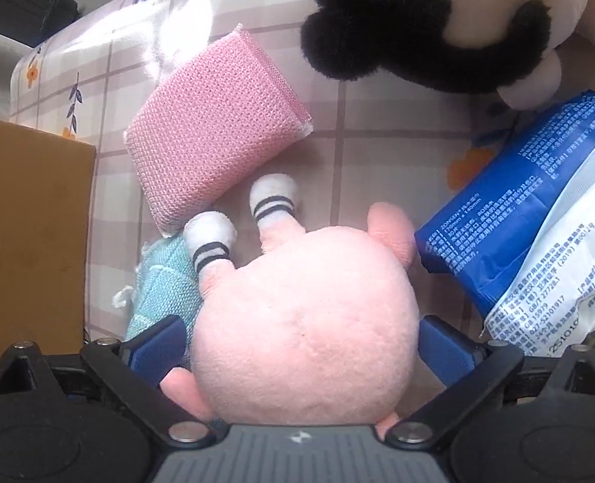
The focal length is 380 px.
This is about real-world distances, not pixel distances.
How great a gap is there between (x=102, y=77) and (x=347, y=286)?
0.289m

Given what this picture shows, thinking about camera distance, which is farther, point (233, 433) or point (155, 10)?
point (155, 10)

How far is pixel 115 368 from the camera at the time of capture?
8.4 centimetres

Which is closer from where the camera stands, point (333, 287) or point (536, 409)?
point (536, 409)

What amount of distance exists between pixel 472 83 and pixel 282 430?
0.133 m

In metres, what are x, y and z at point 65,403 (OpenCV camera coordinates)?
(-0.047, 0.033, 0.063)

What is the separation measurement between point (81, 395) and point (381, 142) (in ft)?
0.555

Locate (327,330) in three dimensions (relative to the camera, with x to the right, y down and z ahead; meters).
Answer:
(0.009, 0.028, 0.117)

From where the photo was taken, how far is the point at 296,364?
113mm

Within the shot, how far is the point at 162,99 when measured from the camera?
7.79 inches

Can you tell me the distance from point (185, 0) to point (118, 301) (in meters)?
0.235

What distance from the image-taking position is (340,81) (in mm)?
193

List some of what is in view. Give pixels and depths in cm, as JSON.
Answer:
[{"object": "pink plush toy", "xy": [302, 328], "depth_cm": 11.8}, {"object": "cardboard box", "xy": [4, 247], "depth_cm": 21.2}]

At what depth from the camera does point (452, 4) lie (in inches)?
3.94

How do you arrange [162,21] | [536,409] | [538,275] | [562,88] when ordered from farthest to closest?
1. [162,21]
2. [562,88]
3. [538,275]
4. [536,409]

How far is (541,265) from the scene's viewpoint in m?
0.112

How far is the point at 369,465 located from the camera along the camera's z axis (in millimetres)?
54

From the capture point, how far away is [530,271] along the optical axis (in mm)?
115
